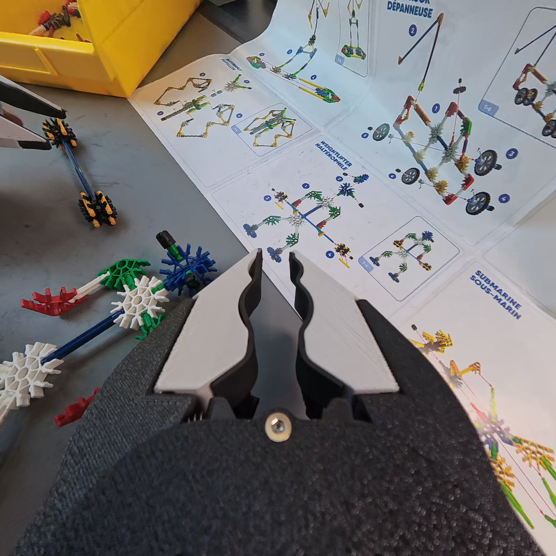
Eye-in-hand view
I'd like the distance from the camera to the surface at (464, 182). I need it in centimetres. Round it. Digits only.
20
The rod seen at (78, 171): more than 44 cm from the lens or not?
No.
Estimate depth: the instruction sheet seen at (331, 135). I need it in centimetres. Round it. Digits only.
24
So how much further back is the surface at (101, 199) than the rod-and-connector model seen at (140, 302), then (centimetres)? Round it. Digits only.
3
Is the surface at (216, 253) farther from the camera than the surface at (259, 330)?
Yes.
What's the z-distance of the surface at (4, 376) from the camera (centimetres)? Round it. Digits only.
14
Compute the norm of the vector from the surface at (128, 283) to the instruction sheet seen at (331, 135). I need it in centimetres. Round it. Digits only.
24
